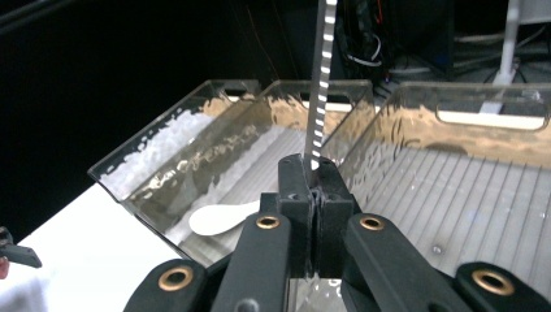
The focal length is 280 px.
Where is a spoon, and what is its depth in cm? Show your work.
Position in the image: (217, 217)
Endpoints: (224, 205), (226, 231)
Apparent size = √((226 - 224)² + (231 - 205)²) = 26 px
Actual size ≈ 3.2 cm
Distance = focal length × actual size / apparent size = 280 × 3.2 / 26 = 34.5 cm
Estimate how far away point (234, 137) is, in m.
0.407
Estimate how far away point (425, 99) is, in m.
0.290
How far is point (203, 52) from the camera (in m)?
1.205
